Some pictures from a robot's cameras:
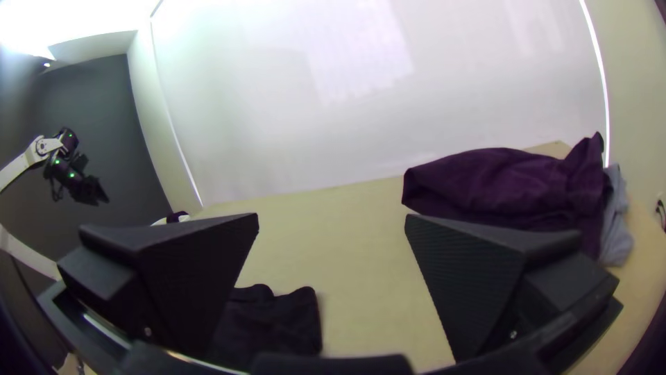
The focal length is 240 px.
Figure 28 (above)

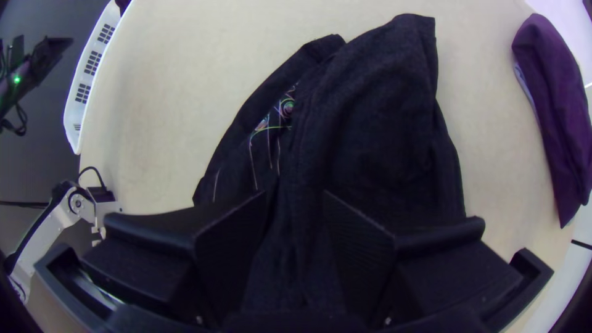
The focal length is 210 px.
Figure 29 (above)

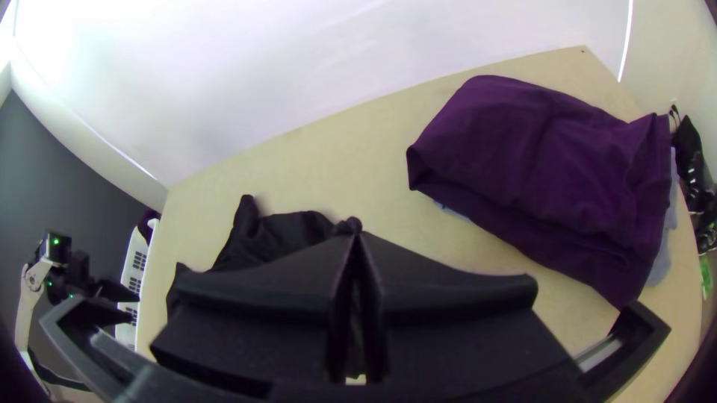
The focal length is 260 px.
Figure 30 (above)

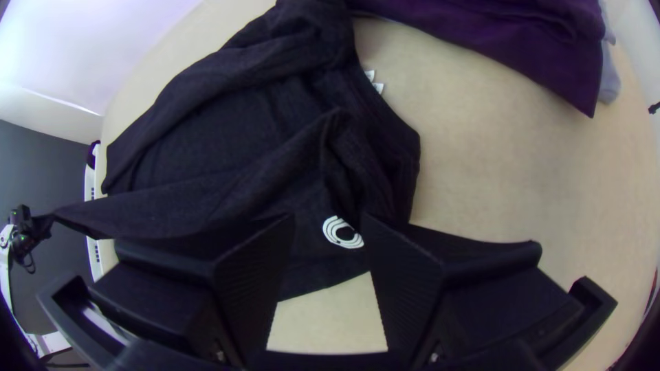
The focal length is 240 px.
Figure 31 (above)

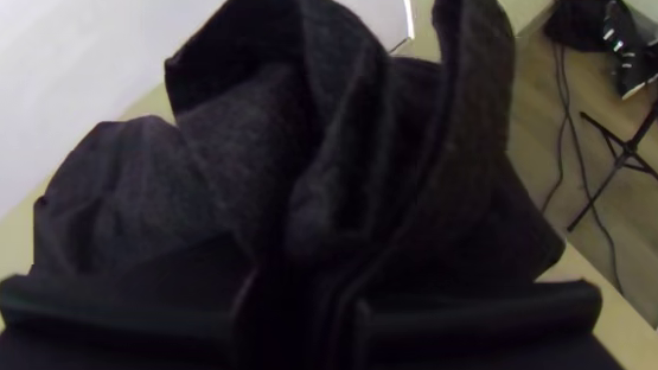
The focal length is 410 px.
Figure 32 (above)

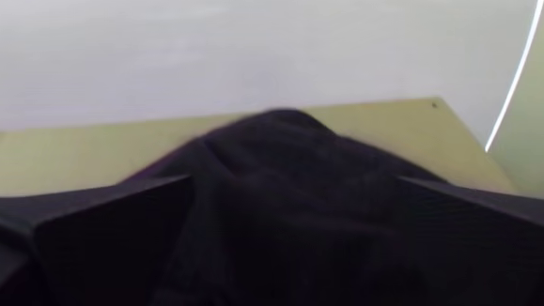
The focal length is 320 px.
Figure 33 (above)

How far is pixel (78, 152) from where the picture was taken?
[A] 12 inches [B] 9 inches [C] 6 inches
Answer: [A] 12 inches
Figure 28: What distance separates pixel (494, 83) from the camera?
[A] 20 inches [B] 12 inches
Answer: [A] 20 inches
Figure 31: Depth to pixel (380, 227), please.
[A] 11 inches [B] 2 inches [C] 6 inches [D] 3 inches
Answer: [D] 3 inches
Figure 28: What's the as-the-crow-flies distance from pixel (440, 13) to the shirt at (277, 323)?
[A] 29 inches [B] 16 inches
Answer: [A] 29 inches
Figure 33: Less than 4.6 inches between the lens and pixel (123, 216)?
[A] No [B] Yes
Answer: [B] Yes
